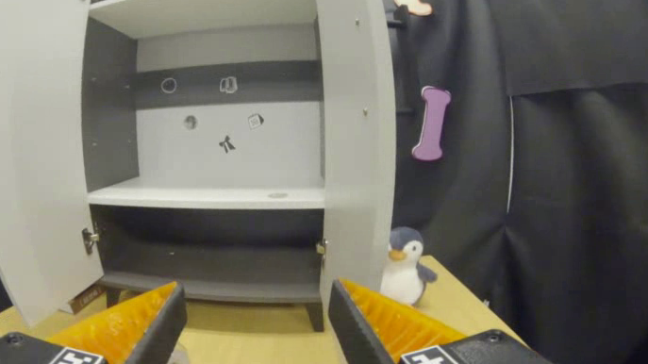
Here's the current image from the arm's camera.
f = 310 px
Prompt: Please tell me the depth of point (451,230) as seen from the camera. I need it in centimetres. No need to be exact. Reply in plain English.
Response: The distance from the camera to point (451,230) is 118 cm.

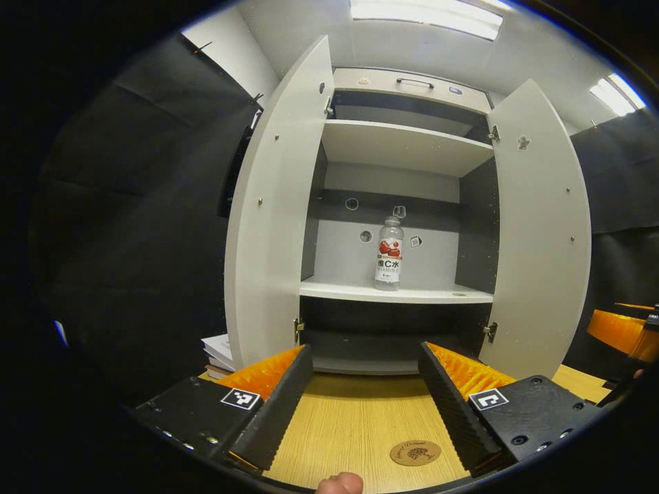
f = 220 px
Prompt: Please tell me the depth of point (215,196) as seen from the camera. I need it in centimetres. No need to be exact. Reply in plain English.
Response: The distance from the camera to point (215,196) is 86 cm.

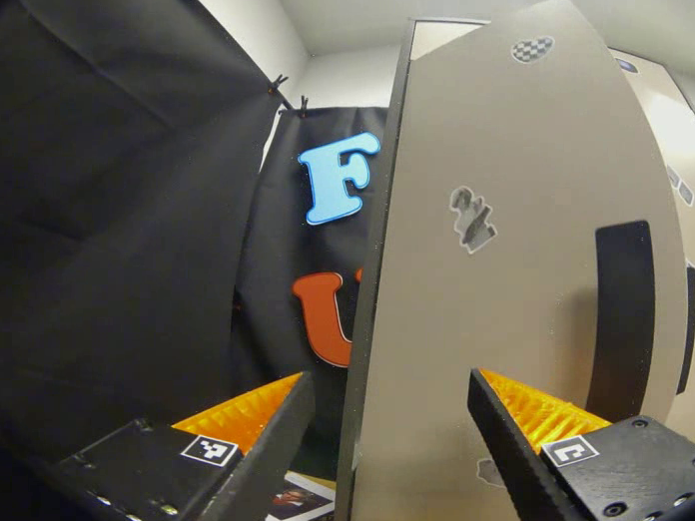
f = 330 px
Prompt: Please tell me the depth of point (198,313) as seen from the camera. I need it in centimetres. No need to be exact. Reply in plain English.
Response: The distance from the camera to point (198,313) is 72 cm.

